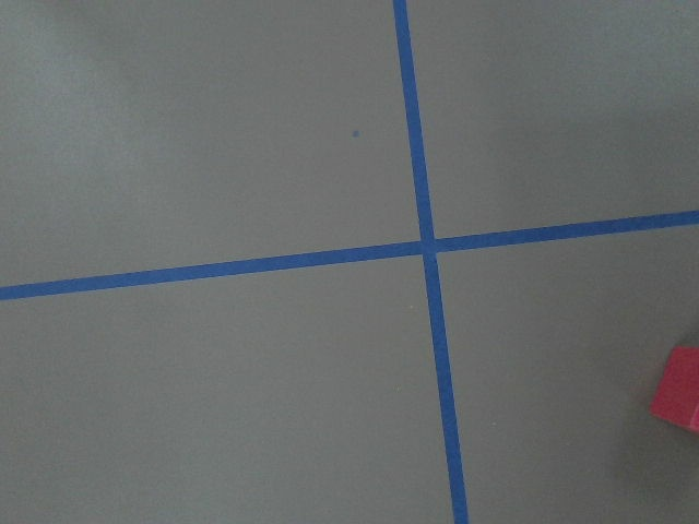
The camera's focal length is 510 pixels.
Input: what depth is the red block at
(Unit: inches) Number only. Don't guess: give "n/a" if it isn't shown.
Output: 13.1
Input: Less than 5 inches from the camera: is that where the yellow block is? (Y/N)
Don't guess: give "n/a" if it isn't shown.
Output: n/a
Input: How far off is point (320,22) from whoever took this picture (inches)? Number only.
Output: 15.3
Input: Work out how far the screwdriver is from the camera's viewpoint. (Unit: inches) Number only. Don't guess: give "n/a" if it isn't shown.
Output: n/a
